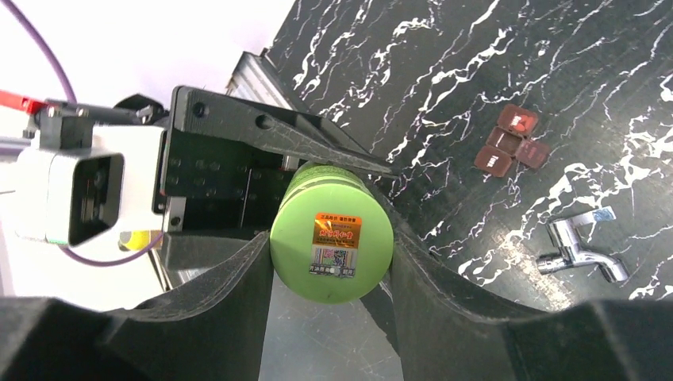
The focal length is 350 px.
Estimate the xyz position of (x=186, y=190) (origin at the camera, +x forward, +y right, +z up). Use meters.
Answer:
(0.197, -0.087, 0.002)

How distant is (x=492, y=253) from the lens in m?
0.46

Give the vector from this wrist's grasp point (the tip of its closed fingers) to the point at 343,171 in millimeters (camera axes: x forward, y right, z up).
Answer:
(35, 5, 31)

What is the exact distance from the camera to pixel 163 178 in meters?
0.19

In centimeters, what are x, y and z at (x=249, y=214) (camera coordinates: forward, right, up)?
(22.7, -5.8, -1.4)

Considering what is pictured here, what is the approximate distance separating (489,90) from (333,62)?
0.28 meters

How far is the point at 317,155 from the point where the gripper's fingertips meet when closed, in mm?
60

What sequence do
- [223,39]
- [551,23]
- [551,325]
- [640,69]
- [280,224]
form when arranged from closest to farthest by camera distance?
[551,325] → [280,224] → [640,69] → [551,23] → [223,39]

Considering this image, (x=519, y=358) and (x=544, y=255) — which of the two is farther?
(x=544, y=255)

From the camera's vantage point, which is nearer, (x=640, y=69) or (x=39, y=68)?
(x=640, y=69)

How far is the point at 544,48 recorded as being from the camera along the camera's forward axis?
1.367ft

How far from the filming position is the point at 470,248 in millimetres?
473

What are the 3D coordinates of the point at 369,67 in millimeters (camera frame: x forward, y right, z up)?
(571, 54, 210)

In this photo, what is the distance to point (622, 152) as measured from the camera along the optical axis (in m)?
0.37

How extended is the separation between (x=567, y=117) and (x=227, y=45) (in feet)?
2.10

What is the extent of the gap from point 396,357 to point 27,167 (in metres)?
0.53

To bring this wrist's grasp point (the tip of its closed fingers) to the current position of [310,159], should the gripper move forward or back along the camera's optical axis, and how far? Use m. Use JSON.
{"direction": "forward", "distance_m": 0.044}

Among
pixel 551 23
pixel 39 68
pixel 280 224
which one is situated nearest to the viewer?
pixel 280 224

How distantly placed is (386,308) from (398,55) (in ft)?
1.31

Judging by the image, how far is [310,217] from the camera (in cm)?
13.3

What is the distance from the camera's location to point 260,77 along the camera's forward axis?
2.423ft

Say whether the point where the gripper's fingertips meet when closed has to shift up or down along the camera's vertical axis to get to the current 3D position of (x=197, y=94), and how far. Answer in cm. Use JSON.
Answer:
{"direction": "up", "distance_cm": 7.0}

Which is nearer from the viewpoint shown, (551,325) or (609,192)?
(551,325)

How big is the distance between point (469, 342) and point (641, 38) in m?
0.47

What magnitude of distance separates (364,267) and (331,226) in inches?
0.84

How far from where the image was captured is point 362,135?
0.58 metres

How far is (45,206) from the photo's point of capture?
14.6cm
